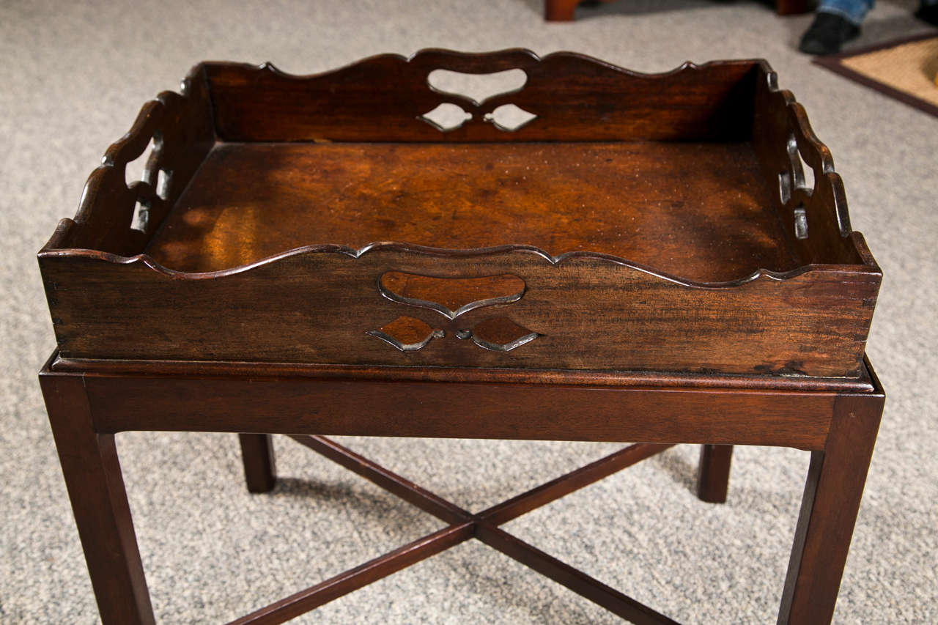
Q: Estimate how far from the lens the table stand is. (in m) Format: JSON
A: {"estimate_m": 1.22}
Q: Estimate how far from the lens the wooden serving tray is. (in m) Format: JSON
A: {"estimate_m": 1.39}
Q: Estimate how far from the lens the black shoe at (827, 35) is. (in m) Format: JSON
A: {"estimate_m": 3.01}
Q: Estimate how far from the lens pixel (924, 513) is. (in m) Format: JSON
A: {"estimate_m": 1.70}
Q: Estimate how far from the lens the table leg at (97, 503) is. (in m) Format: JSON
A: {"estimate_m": 1.25}
